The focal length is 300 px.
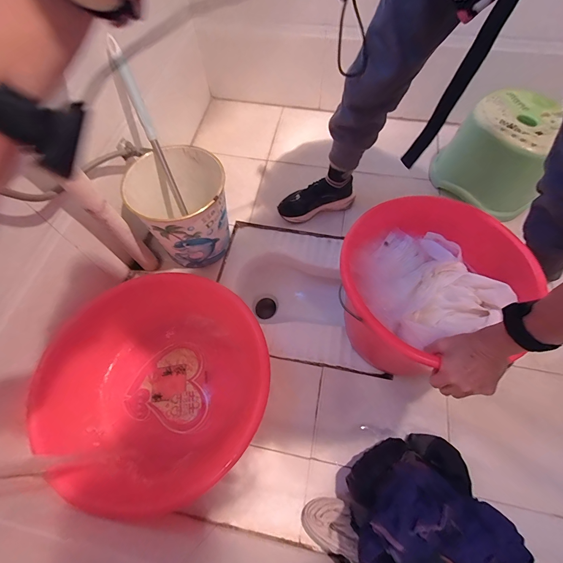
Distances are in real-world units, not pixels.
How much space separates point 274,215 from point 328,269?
0.273 metres

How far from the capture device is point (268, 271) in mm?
964

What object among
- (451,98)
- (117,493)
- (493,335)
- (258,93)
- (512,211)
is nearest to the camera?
(493,335)

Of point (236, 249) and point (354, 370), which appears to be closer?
point (354, 370)

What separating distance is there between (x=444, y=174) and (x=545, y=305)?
872mm

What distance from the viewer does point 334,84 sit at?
121.0cm

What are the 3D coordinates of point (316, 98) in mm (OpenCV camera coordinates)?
(146, -759, 1261)

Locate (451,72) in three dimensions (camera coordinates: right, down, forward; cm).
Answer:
(57.0, -69.8, 101.8)

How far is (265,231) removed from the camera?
1019mm

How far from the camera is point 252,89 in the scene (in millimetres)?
1288

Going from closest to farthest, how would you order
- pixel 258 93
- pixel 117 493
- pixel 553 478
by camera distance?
pixel 117 493 → pixel 553 478 → pixel 258 93

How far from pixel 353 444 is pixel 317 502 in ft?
0.467

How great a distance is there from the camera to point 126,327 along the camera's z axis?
0.819 metres

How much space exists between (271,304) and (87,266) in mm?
588

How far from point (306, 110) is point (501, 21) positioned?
970mm

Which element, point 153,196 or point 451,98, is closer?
point 451,98

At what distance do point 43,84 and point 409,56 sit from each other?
0.565m

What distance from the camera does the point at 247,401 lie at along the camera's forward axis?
714 mm

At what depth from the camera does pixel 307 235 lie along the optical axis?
1.005 m

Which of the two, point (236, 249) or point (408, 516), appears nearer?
point (408, 516)

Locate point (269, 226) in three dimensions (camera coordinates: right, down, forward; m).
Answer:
(-0.039, -0.186, 1.022)

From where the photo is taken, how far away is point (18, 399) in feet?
2.008

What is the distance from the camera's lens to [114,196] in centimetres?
83.6
